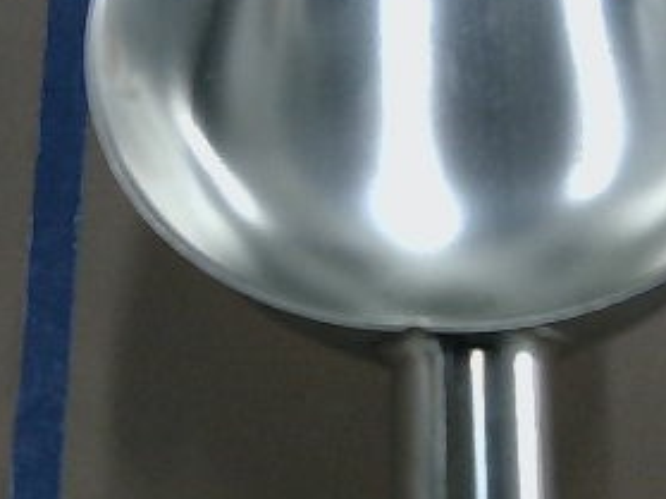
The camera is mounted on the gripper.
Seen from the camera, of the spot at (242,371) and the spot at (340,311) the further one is the spot at (242,371).
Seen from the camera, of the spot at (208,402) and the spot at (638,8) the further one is the spot at (208,402).
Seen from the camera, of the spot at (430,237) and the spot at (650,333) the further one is the spot at (650,333).
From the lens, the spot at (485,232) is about 156 mm away.
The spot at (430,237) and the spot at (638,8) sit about 48 mm from each other.
